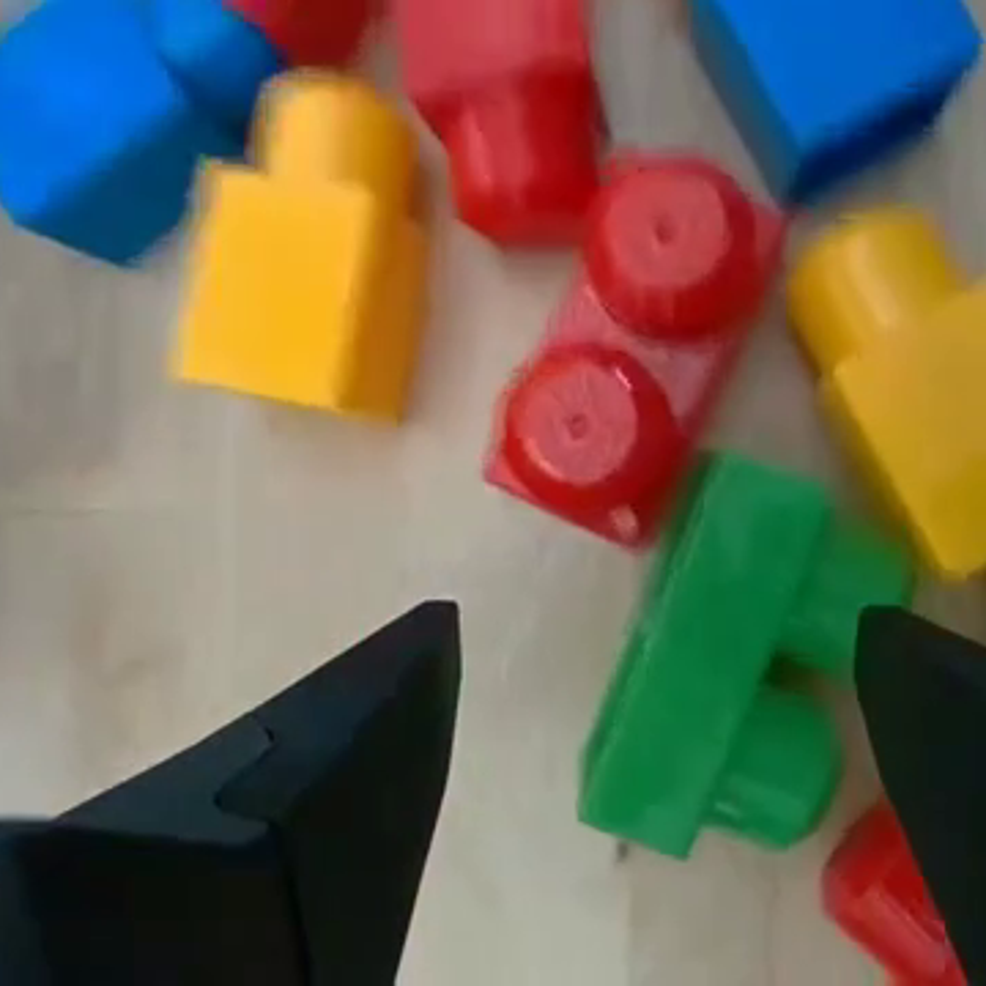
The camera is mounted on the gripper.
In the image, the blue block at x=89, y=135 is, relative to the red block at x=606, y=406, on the left.
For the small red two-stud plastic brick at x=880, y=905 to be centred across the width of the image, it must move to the left.
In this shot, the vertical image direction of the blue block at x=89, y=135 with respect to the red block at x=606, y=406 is up.
